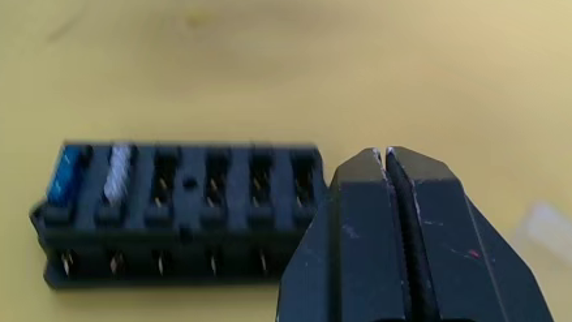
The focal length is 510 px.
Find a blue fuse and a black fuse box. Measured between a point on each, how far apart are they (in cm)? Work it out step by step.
Blue fuse: pixel (61, 189), depth ≈ 16.3 cm
Black fuse box: pixel (203, 214), depth ≈ 16.4 cm
Gap in the image plane ≈ 4.6 cm
Depth gap = 16.4 - 16.3 = 0.1 cm
Straight-line distance = √(gap in the image plane² + depth gap²) = √(4.6² + 0.1²) = 4.6 cm
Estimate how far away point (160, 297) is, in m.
0.175
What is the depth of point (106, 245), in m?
0.162
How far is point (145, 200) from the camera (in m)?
0.168
